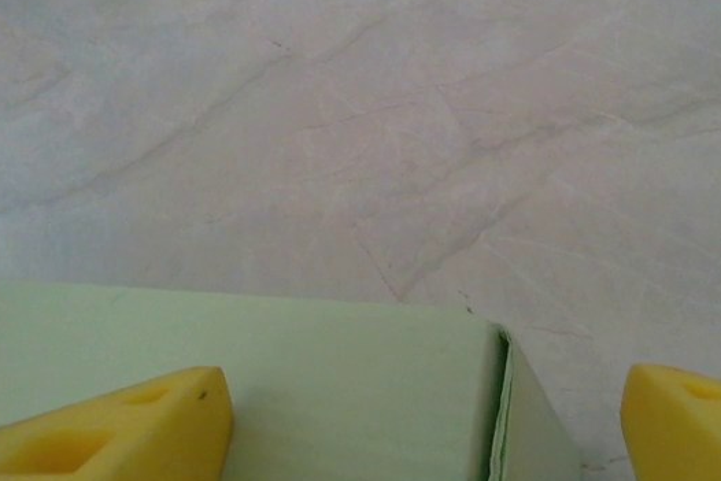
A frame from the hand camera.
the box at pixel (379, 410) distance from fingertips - 1 cm.
